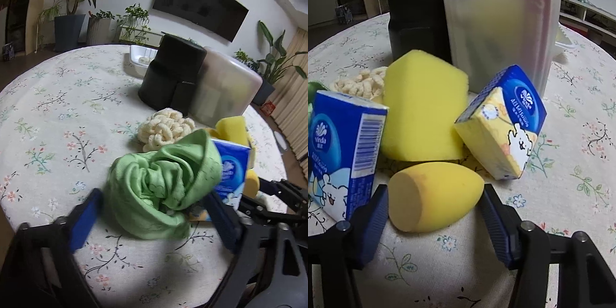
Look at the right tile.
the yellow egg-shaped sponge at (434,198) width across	5.2 centimetres
